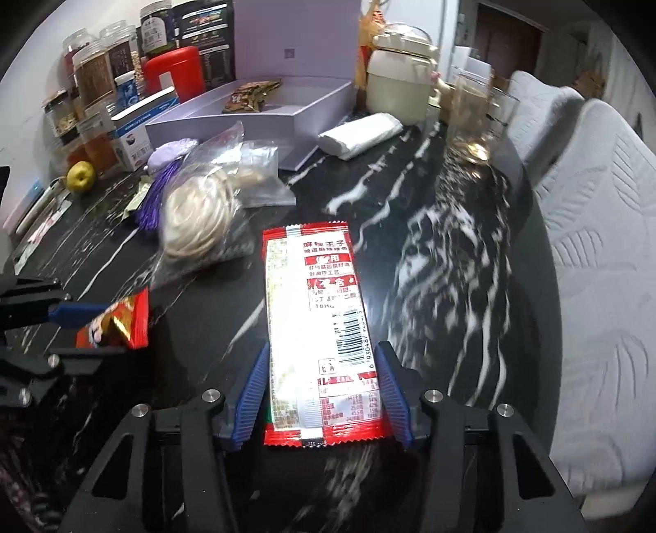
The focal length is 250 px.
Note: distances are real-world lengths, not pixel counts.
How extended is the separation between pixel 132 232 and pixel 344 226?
7.57 inches

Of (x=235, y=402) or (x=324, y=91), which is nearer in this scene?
(x=235, y=402)

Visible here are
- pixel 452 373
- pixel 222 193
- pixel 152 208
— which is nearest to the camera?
pixel 452 373

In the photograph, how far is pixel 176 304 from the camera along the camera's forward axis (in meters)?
0.14

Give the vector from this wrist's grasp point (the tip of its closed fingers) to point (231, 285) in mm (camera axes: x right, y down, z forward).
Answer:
(-58, -33, 22)

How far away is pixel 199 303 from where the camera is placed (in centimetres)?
14.3

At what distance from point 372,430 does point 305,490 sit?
0.04 m

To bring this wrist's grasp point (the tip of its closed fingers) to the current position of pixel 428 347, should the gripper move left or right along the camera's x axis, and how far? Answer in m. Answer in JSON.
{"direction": "right", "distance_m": 0.058}

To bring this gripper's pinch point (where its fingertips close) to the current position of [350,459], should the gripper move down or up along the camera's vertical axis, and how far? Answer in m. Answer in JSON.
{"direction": "down", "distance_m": 0.047}

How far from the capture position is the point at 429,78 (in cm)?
24.0

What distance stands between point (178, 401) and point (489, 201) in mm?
311

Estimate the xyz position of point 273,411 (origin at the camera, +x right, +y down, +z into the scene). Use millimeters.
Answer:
(-23, 60, 102)

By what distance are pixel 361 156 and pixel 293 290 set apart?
0.19 meters

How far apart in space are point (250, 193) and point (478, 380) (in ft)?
0.65

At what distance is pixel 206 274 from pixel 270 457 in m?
0.12

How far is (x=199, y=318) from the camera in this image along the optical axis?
137 millimetres

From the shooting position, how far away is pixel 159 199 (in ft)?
0.55

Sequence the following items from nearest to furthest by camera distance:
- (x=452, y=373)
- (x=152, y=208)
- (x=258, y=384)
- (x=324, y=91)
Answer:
(x=258, y=384)
(x=452, y=373)
(x=152, y=208)
(x=324, y=91)

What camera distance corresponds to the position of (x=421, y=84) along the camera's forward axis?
245mm

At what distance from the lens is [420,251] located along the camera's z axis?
0.17 meters

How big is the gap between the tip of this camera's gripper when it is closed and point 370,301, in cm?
3.9

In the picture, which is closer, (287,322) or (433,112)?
(287,322)

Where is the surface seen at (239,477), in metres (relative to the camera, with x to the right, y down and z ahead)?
(-0.040, 0.094, 0.088)

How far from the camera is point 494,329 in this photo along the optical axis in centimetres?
13.3

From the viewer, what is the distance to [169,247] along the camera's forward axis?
0.478 ft

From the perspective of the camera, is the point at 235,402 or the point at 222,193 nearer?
the point at 235,402

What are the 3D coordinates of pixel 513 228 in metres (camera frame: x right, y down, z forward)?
(0.186, -0.050, 0.191)
